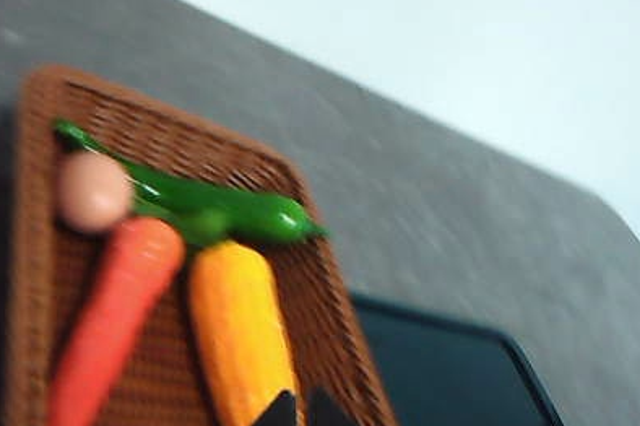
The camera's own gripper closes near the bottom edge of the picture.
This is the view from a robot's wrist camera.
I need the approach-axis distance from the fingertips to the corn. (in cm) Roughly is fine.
Something like 23 centimeters.
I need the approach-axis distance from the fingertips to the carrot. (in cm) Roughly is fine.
Something like 21 centimeters.
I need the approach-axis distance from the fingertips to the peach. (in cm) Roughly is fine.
Something like 28 centimeters.
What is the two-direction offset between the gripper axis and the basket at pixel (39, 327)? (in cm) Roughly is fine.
Go 11 centimeters to the left and 7 centimeters down.
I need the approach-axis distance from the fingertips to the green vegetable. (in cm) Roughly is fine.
Something like 32 centimeters.
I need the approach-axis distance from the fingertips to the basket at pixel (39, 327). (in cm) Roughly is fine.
Something like 16 centimeters.
